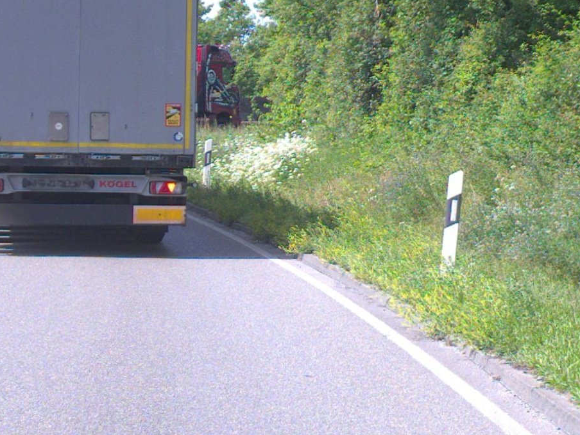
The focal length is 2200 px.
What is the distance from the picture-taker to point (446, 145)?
121ft

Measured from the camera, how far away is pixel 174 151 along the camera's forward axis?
23.4 meters

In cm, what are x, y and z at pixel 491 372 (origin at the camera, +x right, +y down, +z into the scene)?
(124, 95, 1362)

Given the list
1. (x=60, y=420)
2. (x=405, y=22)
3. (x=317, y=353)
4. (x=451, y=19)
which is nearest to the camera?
(x=60, y=420)

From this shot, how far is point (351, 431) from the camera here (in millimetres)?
11050

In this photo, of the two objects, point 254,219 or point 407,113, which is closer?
point 254,219

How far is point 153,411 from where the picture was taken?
1163 cm

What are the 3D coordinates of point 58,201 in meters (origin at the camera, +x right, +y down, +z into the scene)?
(-2.55, -0.18, 24.18)

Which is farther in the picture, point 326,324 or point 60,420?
point 326,324

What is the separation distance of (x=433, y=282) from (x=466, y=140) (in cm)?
1669

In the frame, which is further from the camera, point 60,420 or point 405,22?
point 405,22

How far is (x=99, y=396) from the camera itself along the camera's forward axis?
12151 millimetres

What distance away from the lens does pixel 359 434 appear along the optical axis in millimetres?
10767

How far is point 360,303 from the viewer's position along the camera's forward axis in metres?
18.8

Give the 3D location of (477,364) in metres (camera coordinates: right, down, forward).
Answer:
(1.21, 0.94, 14.19)

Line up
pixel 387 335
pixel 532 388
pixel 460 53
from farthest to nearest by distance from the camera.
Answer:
pixel 460 53 → pixel 387 335 → pixel 532 388

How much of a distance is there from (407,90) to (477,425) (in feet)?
97.2

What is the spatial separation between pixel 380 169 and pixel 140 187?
15339 mm

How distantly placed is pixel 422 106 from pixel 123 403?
90.9ft

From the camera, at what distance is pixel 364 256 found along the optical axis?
832 inches

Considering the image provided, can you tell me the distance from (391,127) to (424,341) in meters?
26.5

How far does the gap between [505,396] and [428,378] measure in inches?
33.8

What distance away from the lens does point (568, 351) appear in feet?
43.8
